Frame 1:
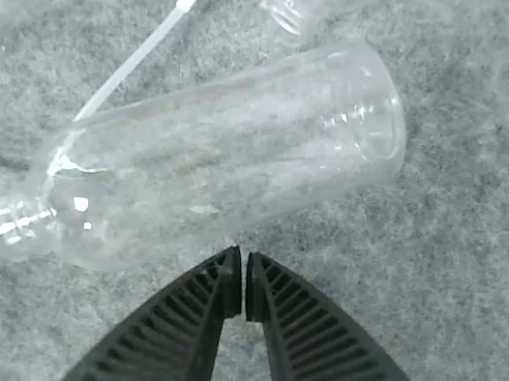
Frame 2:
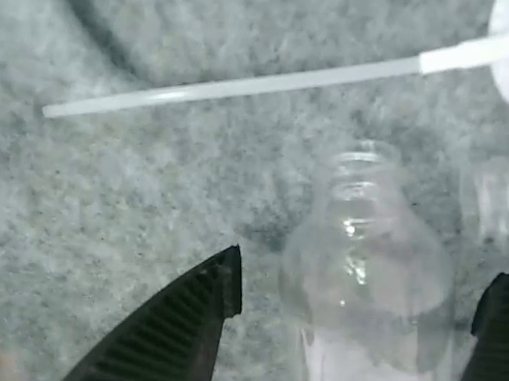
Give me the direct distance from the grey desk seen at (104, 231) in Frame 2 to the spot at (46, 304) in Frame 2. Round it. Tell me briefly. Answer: Around 4 cm, point to point.
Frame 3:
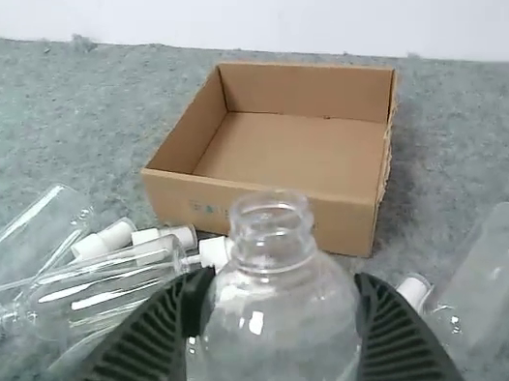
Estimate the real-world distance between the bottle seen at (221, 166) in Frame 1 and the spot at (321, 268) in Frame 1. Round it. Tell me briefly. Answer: Around 4 cm.
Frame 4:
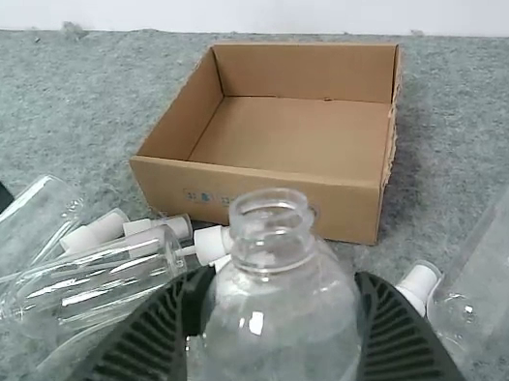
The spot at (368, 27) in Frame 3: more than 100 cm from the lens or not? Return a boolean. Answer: False
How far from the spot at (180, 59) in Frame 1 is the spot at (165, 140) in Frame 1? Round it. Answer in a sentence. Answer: I'd say 3 cm.
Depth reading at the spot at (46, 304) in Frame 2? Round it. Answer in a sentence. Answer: The camera is 14 cm from the spot at (46, 304) in Frame 2.
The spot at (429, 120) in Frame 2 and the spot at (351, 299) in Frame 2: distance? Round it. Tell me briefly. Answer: Straight line: 5 cm.
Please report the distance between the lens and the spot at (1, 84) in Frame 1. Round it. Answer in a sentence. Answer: It's roughly 14 cm from the lens.
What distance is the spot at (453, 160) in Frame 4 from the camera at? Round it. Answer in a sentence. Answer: The depth is 30 cm.
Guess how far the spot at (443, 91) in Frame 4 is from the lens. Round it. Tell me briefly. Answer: About 36 cm from the camera.
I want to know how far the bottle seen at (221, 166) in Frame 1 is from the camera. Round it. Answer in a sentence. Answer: Its depth is about 14 cm.
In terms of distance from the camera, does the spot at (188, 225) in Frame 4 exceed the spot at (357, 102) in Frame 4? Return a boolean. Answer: False
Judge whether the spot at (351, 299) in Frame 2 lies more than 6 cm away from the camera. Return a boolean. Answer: True
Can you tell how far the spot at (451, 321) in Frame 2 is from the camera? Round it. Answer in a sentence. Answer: That's 13 cm.
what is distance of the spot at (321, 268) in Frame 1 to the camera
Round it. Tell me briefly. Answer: About 14 cm.
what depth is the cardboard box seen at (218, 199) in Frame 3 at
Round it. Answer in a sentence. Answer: It's roughly 28 cm from the lens.
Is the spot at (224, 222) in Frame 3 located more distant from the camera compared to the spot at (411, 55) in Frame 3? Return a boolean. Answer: False
